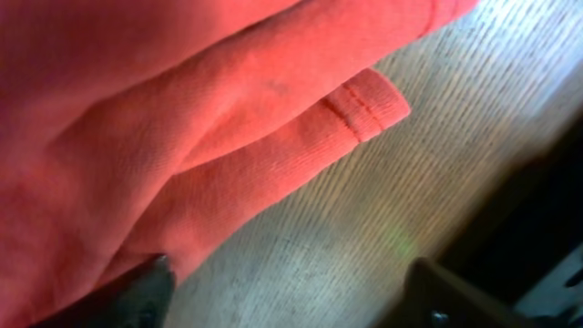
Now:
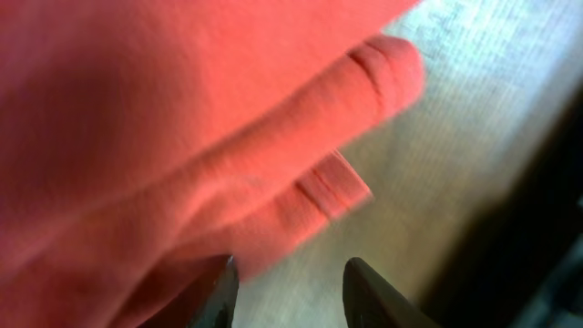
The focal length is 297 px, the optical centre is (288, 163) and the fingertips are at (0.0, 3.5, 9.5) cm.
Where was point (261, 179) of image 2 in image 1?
[289, 86]
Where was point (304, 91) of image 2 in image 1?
out of view
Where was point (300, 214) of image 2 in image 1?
[326, 134]
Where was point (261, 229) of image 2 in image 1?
[280, 149]
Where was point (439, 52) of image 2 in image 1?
out of view
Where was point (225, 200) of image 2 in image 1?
[245, 112]
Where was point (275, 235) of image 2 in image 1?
[296, 157]
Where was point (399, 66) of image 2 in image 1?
out of view
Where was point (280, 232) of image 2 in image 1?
[302, 154]
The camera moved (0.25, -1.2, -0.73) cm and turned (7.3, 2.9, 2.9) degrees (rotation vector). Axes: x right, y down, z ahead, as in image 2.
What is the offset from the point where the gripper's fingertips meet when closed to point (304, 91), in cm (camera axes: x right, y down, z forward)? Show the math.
In image 1: out of view, so can't triangulate
Estimated depth ~ 7.8 cm
Right of the camera = (x - centre x) * depth / focal length = (304 - 288) * 7.8 / 297 = 0.4 cm
Down from the camera = (y - centre y) * depth / focal length = (91 - 163) * 7.8 / 297 = -1.9 cm
Offset = (right, down, depth) - fingertips = (0.4, -1.9, 7.8) - (0.0, 3.5, 9.5) = (0.4, -5.4, -1.7) cm
Would the fingertips close on that exact spot? no
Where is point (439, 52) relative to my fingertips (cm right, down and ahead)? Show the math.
In image 1: out of view, so can't triangulate
Estimated depth ~ 10.2 cm
Right of the camera = (x - centre x) * depth / focal length = (439 - 288) * 10.2 / 297 = 5.2 cm
Down from the camera = (y - centre y) * depth / focal length = (52 - 163) * 10.2 / 297 = -3.8 cm
Offset = (right, down, depth) - fingertips = (5.2, -3.8, 10.2) - (0.0, 3.5, 9.5) = (5.2, -7.3, 0.7) cm
Would the fingertips close on that exact spot? no
